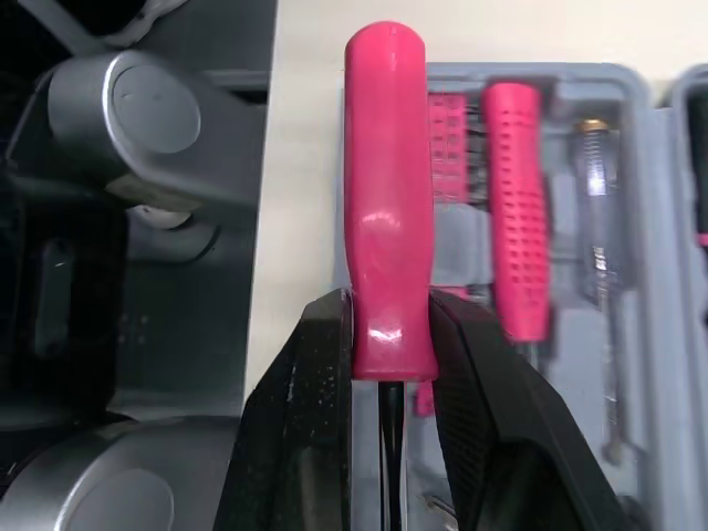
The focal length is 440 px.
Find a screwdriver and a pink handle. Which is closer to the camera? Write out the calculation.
Screwdriver: pixel (595, 154), depth: about 17.2 cm
Pink handle: pixel (387, 148), depth: about 9.7 cm
Comparison: 9.7 < 17.2
Answer: pink handle
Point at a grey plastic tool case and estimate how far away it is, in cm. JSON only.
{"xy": [662, 470], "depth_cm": 14.6}
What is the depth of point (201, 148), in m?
0.293
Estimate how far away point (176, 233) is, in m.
0.916
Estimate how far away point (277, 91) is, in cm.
20.5
